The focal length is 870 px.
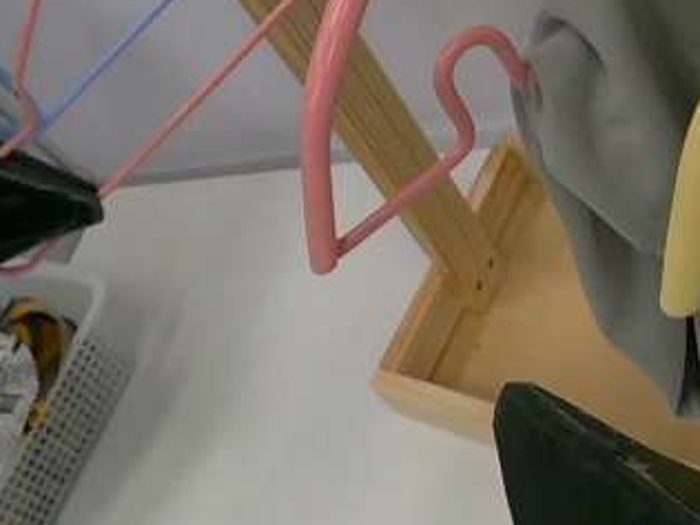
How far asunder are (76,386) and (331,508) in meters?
0.267

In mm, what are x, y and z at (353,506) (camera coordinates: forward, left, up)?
(647, -2, -182)

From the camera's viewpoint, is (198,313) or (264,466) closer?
(264,466)

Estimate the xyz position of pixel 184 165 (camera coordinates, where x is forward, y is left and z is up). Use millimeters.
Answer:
(1006, 194, 114)

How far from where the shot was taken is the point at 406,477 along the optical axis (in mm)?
639

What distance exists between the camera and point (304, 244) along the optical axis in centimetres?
82.9

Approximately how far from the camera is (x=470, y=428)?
61.4 centimetres

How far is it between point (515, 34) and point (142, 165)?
1.657ft

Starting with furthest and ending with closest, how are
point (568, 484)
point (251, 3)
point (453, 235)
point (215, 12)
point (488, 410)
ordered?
1. point (215, 12)
2. point (453, 235)
3. point (488, 410)
4. point (251, 3)
5. point (568, 484)

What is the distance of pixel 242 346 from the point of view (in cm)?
79.3

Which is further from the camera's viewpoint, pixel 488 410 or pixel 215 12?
pixel 215 12

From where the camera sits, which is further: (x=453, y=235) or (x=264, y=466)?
(x=264, y=466)

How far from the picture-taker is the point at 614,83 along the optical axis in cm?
23.9

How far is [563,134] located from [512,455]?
0.406 feet

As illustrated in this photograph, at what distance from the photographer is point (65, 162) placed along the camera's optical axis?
1.086 m

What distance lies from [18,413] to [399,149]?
1.193 feet

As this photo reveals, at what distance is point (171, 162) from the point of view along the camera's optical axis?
101.1 centimetres

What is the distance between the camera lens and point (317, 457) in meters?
0.685

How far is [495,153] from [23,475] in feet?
1.567

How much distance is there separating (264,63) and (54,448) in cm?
40.5

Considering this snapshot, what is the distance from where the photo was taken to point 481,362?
0.657 m

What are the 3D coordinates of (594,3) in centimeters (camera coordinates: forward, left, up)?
(22.7, -6.1, 6.5)

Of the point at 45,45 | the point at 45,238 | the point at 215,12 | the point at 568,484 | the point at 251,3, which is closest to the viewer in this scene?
the point at 568,484
